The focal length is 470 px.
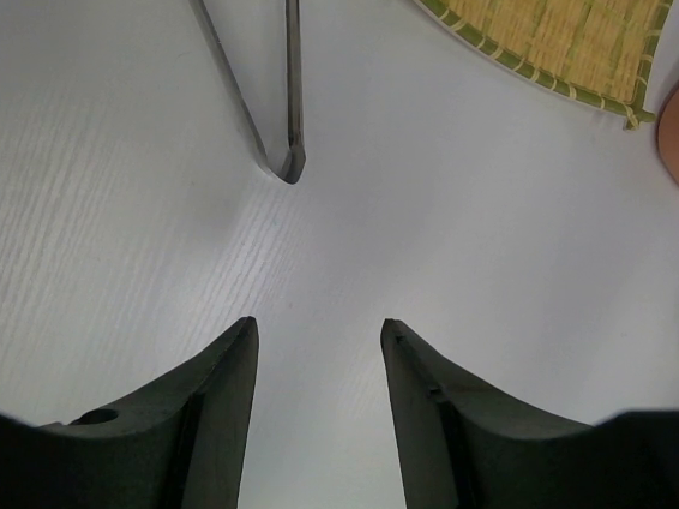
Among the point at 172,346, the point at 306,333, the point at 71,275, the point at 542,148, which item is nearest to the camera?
the point at 71,275

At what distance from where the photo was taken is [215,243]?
26.9cm

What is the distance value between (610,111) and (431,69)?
132 mm

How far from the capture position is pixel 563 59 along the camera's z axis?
31.5 cm

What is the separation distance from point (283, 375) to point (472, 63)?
23.3cm

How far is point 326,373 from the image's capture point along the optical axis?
312mm

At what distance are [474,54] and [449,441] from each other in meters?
0.283

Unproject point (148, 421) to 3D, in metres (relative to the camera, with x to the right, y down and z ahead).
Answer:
(-0.029, 0.025, 0.068)

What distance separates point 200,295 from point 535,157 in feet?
0.807

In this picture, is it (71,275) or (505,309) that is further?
(505,309)

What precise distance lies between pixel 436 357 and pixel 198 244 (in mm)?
190

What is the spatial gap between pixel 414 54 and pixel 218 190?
0.143 metres

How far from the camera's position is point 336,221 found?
0.957 ft

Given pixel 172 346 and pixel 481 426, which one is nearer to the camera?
pixel 481 426

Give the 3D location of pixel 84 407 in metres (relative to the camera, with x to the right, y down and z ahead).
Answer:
(-0.147, 0.088, 0.262)

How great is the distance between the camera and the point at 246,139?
10.35 inches

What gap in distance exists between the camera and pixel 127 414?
73 millimetres

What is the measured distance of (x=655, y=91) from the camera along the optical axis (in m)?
0.358

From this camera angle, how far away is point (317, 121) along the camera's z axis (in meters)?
0.275

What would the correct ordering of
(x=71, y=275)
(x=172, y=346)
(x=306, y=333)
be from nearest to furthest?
(x=71, y=275) < (x=172, y=346) < (x=306, y=333)

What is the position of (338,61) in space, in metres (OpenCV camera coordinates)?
(0.000, -0.111, 0.272)

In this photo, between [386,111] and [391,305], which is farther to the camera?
[391,305]

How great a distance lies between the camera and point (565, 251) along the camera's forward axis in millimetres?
361
